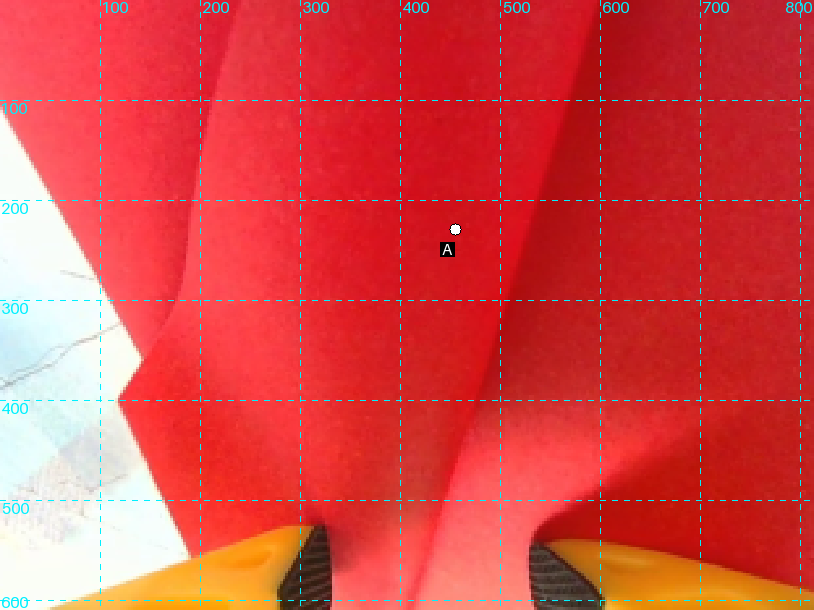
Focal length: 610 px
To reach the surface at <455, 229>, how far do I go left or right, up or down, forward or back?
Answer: right by 0.1 centimeters, up by 5.4 centimeters and back by 0.9 centimeters
